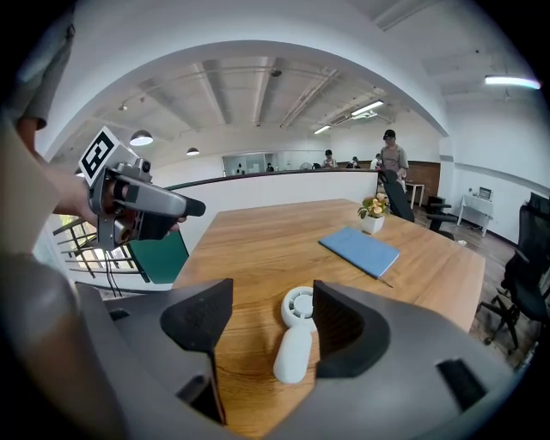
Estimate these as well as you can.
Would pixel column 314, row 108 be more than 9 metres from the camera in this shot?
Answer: no
